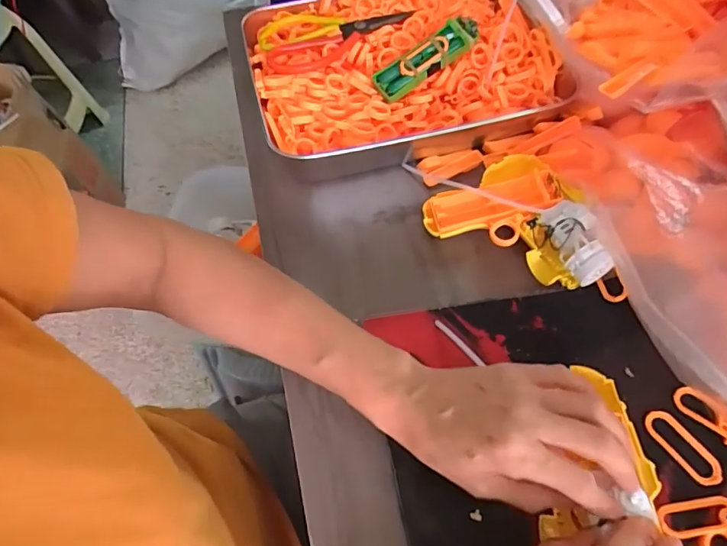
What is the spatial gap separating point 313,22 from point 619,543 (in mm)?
527

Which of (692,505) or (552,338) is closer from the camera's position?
(692,505)

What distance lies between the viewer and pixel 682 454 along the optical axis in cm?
33.1

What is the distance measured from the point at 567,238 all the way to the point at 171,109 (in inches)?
66.43

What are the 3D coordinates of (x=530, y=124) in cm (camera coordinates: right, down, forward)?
(16.7, -14.8, 47.1)

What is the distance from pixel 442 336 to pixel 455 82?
0.267 meters

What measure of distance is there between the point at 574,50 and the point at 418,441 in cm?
37.2

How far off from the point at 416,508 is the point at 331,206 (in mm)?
269

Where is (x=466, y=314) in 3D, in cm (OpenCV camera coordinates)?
(8.4, 3.4, 38.7)

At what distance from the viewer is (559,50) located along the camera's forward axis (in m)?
0.450

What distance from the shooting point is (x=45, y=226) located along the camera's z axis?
0.722 ft

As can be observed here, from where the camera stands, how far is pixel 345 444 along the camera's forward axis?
33.1 centimetres

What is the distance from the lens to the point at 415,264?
0.426 metres

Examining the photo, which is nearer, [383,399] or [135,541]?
[135,541]

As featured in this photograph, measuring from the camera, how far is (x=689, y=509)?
311 millimetres

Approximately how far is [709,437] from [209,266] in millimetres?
366

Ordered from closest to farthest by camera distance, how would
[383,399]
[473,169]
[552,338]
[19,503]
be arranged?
[19,503]
[383,399]
[552,338]
[473,169]

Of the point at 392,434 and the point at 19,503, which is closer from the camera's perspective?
the point at 19,503

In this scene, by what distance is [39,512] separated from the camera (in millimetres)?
169

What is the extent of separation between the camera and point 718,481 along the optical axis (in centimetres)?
31.8

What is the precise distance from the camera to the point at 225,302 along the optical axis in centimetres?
31.0

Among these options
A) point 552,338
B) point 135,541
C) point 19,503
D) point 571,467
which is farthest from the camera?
point 552,338

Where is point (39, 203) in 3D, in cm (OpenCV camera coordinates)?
(-15.3, -3.3, 22.3)
